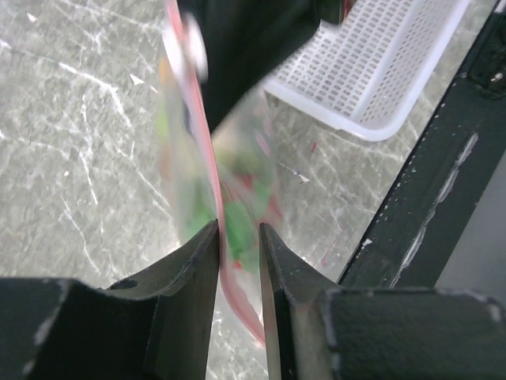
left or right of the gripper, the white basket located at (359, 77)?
Right.

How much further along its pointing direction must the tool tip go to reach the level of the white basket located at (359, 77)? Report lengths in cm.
About 35.8cm.

